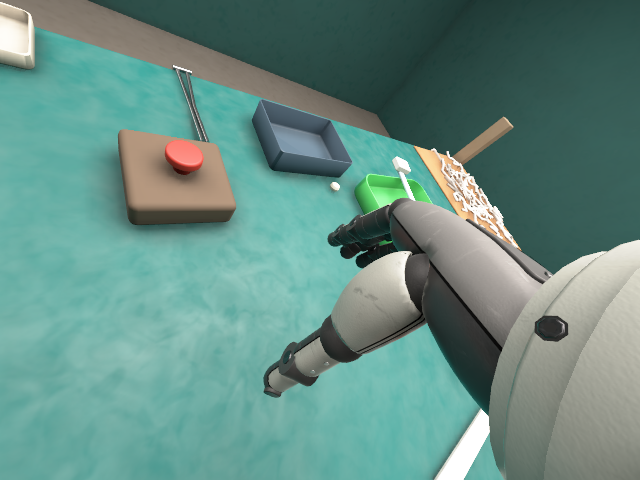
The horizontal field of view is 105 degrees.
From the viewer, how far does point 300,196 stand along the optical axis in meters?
0.560

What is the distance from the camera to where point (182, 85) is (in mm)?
517

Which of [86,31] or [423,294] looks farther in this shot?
[86,31]

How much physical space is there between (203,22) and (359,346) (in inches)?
98.81

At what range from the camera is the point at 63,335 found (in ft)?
0.838

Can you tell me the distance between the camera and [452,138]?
2644 millimetres

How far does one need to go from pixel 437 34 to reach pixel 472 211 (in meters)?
2.588

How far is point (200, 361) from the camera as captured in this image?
308mm

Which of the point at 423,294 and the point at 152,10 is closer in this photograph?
the point at 423,294

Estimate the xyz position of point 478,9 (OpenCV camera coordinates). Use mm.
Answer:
(1522, -2213, 2373)

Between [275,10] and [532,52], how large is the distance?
217.0 cm

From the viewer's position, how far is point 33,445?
0.702ft

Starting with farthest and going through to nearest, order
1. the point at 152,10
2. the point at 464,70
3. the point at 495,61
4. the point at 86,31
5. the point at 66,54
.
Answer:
the point at 464,70 > the point at 495,61 > the point at 152,10 > the point at 86,31 > the point at 66,54

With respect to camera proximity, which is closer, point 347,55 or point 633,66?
point 633,66

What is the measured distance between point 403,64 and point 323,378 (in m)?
3.373

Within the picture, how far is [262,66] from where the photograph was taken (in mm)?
2227

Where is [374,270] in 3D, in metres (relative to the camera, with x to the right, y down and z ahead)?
(0.018, 0.010, 0.080)

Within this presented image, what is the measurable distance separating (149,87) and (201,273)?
393 mm

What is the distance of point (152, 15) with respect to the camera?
1666mm

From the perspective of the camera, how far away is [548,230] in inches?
83.68

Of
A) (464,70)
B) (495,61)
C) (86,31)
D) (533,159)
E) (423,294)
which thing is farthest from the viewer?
(464,70)

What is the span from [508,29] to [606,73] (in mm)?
880

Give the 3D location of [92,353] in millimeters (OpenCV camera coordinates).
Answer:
(-240, 120, 261)
